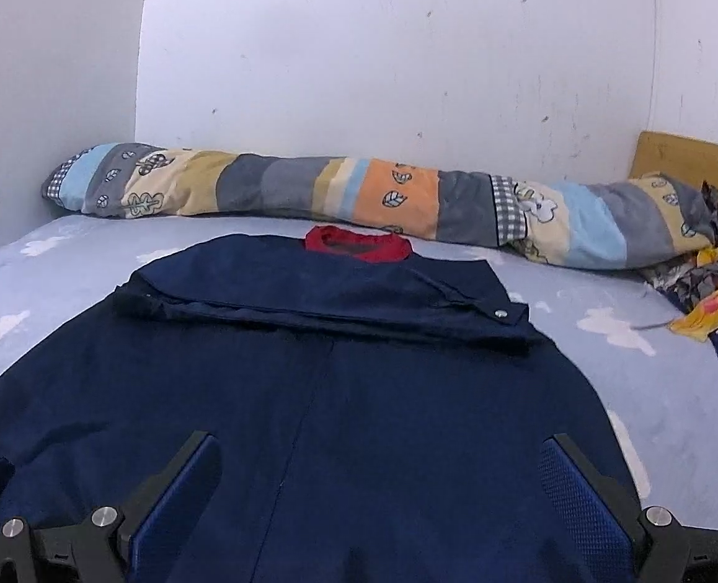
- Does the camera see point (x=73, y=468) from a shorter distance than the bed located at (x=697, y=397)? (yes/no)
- Yes
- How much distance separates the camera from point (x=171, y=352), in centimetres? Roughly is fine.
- Close to 32 cm.
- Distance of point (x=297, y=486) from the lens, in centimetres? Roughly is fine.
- Roughly 21 cm from the viewpoint.
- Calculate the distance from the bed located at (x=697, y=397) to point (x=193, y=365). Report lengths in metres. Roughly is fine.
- Straight line: 0.55 m.
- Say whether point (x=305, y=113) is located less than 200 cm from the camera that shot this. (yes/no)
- Yes
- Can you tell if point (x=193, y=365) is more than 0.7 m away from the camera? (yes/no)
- No
